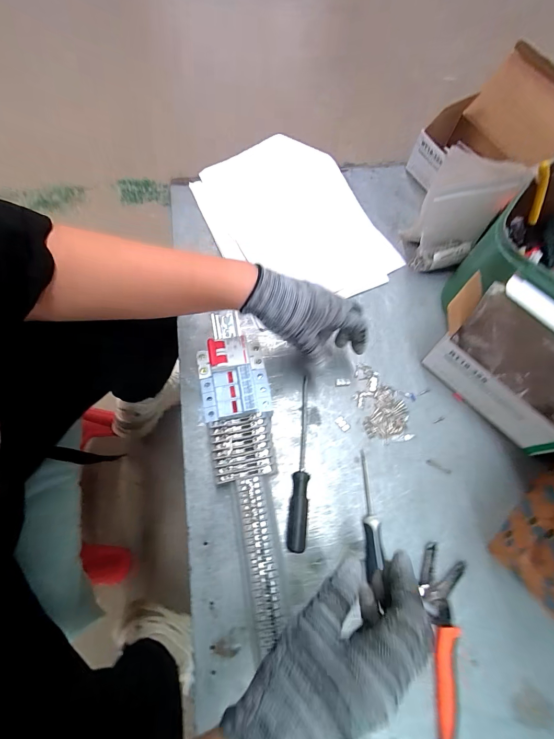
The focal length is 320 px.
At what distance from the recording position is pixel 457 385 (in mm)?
405

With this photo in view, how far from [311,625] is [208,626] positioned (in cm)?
17.5

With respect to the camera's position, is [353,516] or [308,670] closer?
[308,670]

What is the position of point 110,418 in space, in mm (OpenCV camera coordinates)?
(-384, 115, 743)

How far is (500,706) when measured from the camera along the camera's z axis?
12.00 inches

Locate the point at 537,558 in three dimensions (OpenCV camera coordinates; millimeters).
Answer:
(251, 182, 299)

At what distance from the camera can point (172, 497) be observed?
0.73 meters

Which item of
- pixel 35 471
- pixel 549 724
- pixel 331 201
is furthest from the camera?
pixel 331 201

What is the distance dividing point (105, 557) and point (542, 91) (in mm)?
1063

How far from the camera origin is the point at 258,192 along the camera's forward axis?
21.90 inches

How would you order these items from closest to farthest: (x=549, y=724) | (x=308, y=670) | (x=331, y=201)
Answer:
(x=308, y=670) < (x=549, y=724) < (x=331, y=201)

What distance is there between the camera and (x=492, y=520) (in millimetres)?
368

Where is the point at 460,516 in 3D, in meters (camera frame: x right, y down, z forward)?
(0.216, 0.172, 0.366)

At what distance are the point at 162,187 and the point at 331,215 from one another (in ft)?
2.65

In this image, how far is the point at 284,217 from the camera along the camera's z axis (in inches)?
22.23

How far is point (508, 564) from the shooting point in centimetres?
33.6

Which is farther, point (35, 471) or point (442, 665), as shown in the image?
point (35, 471)

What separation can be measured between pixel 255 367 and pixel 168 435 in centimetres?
50.1

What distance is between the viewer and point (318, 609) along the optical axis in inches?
8.52

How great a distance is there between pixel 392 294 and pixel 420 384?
5.63 inches

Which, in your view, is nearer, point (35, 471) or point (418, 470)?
point (418, 470)

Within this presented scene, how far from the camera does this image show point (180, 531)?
0.70 metres

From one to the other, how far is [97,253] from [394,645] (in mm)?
377
